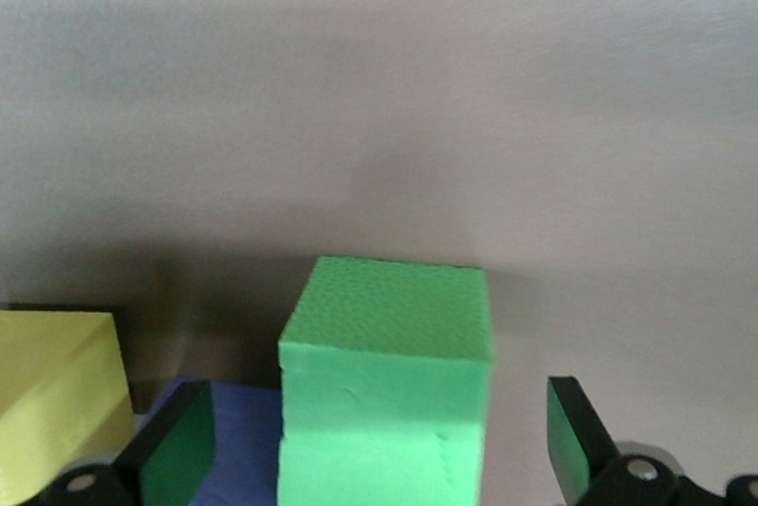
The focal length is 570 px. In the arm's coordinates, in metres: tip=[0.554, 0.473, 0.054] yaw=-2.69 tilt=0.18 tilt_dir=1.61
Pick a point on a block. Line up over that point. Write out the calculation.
Block: at (387, 341)
Going straight down, the gripper lands at: (381, 389)
Error right in the picture ≈ 0.003 m
Error up in the picture ≈ 0.017 m
Picture right, in the arm's axes = (cos(yaw), sin(yaw)) = (cos(-2.69), sin(-2.69)) = (-0.900, -0.436)
Picture up, in the arm's axes = (-sin(yaw), cos(yaw)) = (0.436, -0.900)
Move = error right × picture right + error up × picture up = 0.003 × (-0.900, -0.436) + 0.017 × (0.436, -0.900) = (0.005, -0.017) m
New position = tip + move = (0.554, 0.473) + (0.005, -0.017) = (0.559, 0.456) m
Distance to move = √(0.005² + (-0.017)²) = 0.018 m
Lined up before moving (within 0.02 m)? 0.018 < 0.02, so yes
